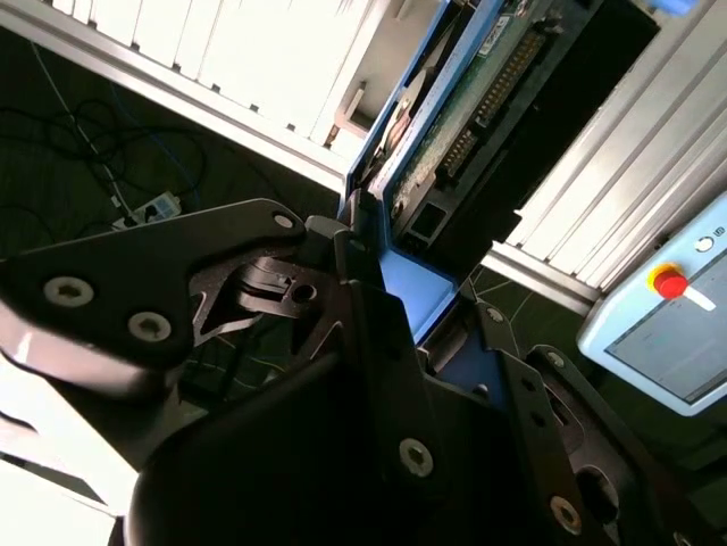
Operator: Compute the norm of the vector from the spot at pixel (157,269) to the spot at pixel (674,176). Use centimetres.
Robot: 53.0 centimetres
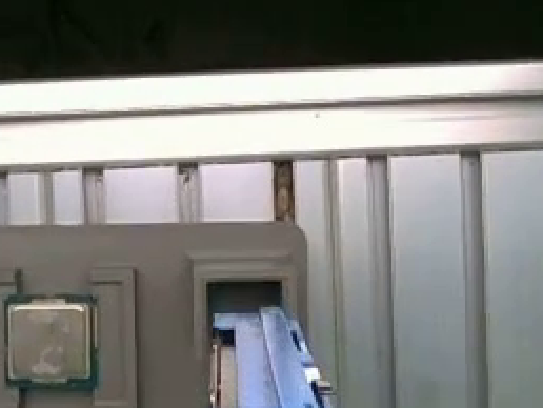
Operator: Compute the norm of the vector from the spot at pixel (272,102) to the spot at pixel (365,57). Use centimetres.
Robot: 85.2 centimetres
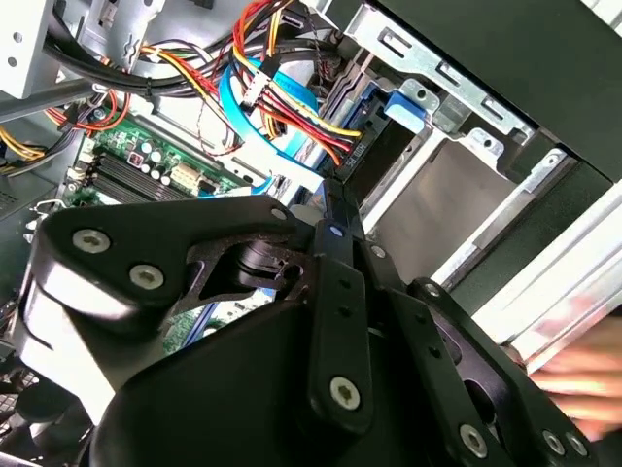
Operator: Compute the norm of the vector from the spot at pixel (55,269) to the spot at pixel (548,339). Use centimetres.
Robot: 43.5 centimetres
